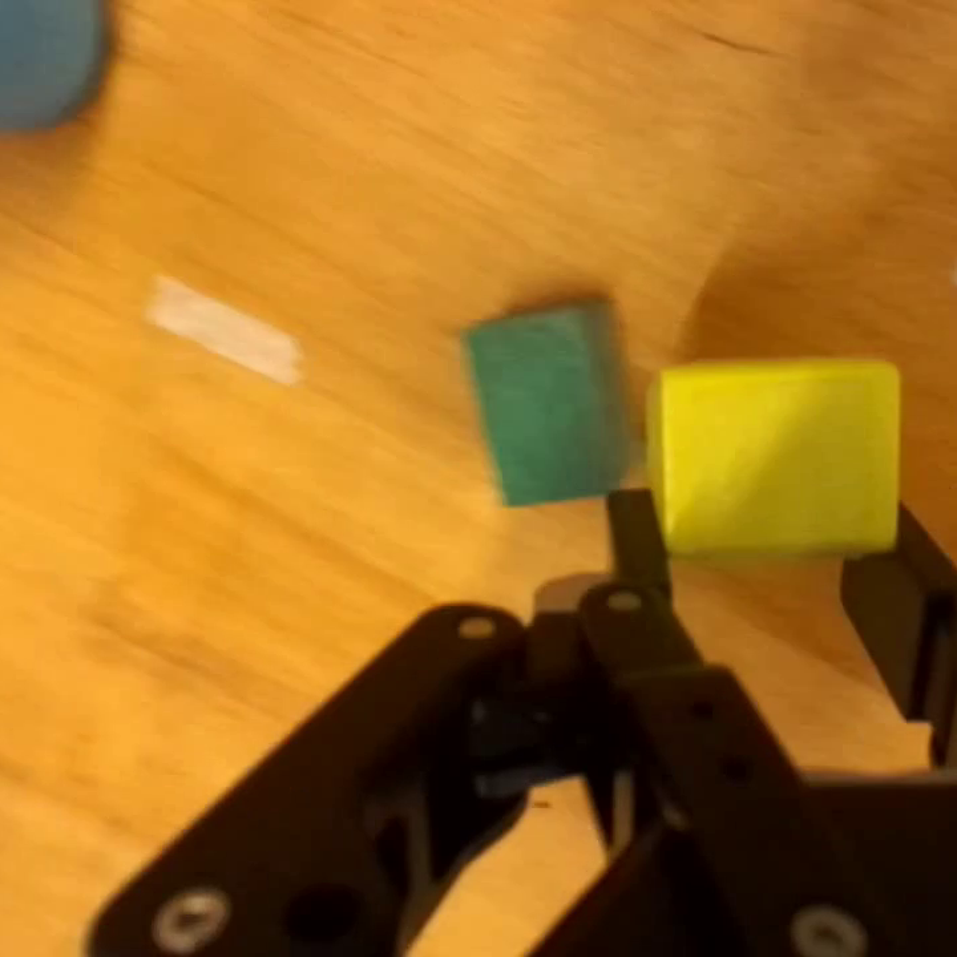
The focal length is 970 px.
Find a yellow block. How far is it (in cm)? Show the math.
Location: (774, 433)
Endpoints: (773, 362), (775, 553)
Size in the image = √((775 − 773)² + (553 − 362)²) = 191 px
Real size ≈ 2.9 cm
Depth = focal length × real size ÷ size in the image = 970 × 2.9 ÷ 191 = 14.7 cm
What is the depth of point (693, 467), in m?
0.15
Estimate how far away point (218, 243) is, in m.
0.25
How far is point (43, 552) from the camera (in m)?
0.28
